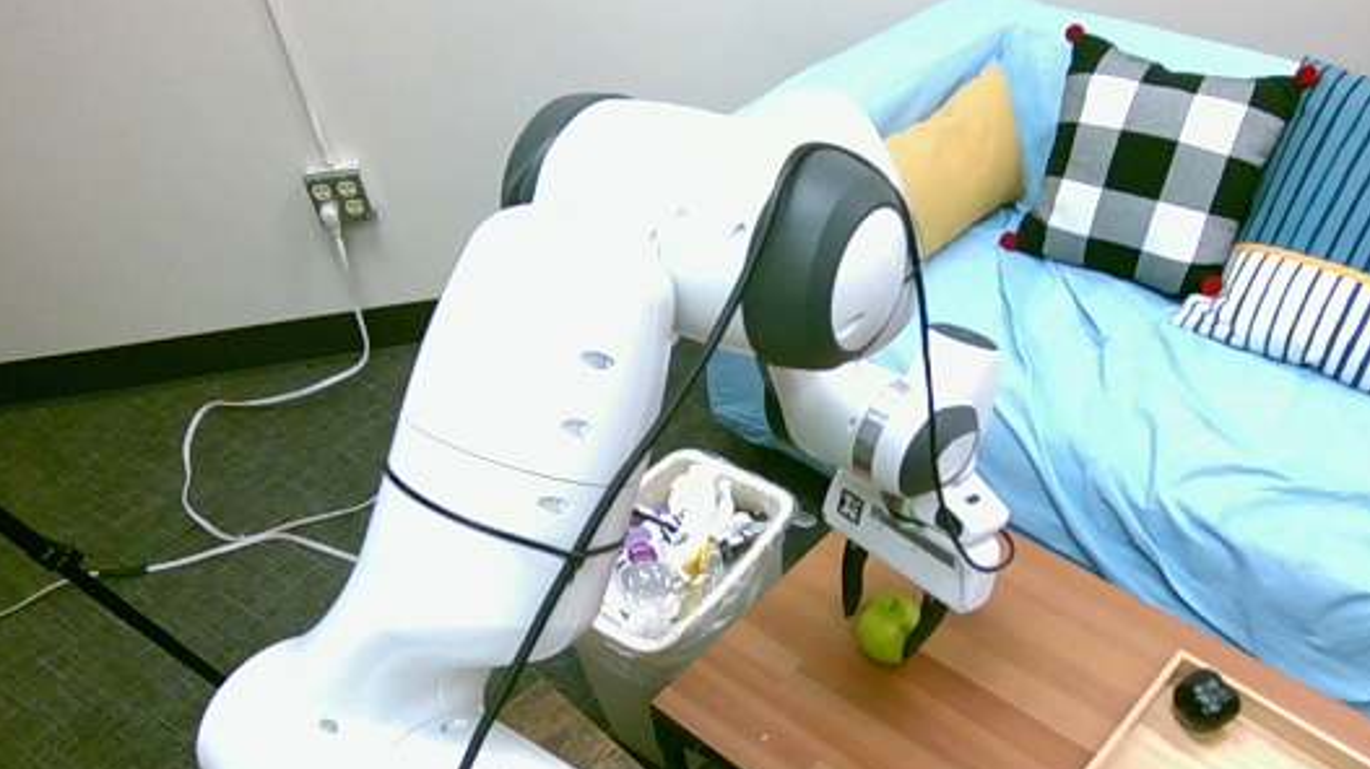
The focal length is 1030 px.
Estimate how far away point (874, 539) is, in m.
1.056
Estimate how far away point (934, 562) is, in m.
1.006
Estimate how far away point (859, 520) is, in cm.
106.6
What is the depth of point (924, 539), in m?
1.012
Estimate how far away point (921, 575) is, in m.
1.022
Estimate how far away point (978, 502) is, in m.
0.976
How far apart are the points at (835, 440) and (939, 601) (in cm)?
22.9
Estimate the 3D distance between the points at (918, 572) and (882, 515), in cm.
7.0
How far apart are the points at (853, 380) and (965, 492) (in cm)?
17.4
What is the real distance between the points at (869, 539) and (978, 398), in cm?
20.9
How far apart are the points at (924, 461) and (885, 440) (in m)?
0.037
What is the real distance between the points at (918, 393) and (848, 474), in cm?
20.7
